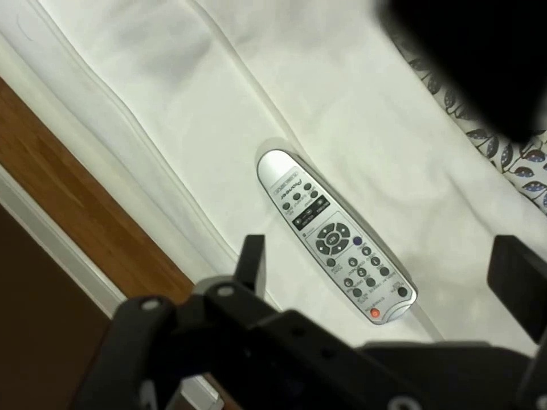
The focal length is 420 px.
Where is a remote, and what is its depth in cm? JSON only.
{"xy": [350, 252], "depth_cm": 32.9}
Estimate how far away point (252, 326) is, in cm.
9.4
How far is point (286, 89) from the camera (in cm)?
35.4
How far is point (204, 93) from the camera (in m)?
0.360
